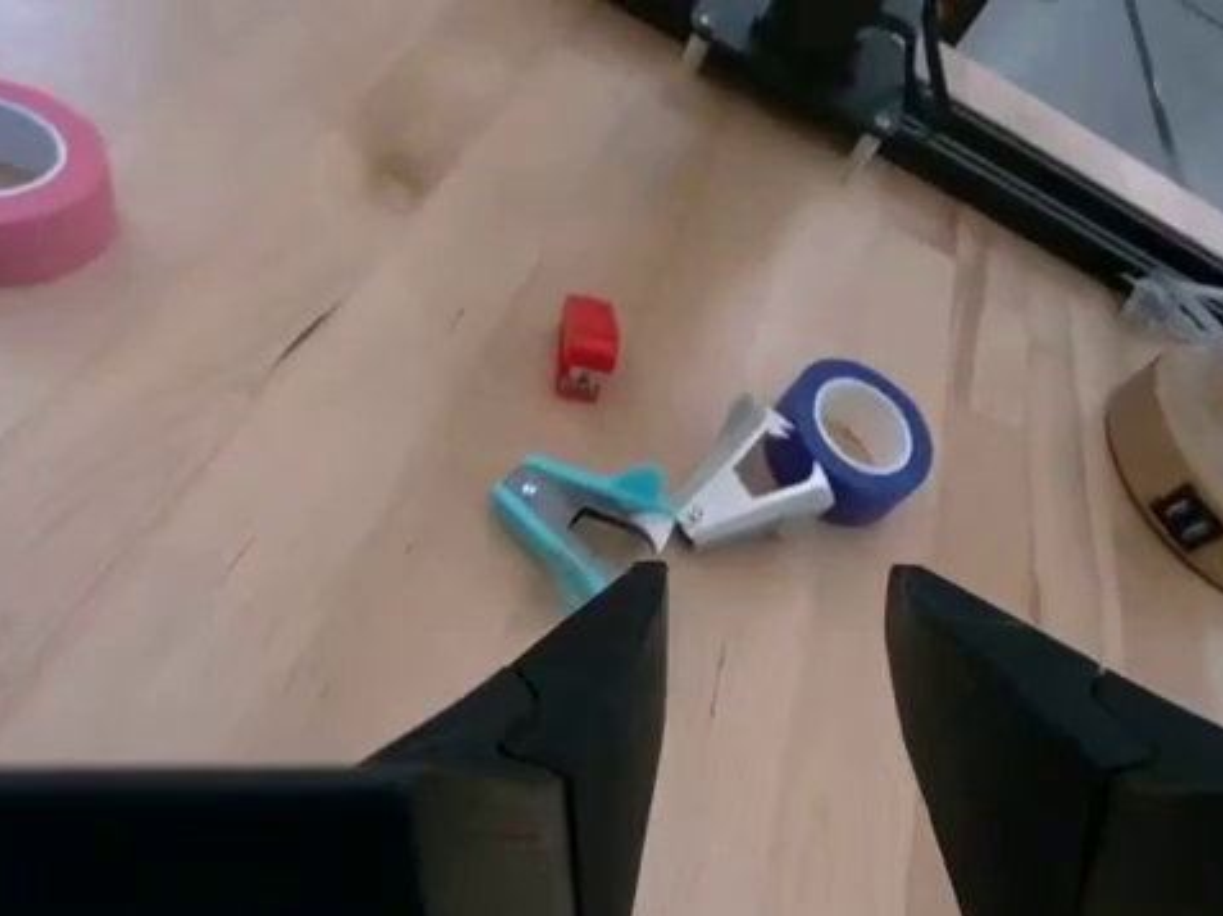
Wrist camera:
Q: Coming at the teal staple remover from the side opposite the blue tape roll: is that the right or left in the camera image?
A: Left
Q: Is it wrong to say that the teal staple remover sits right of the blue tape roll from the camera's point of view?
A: Yes
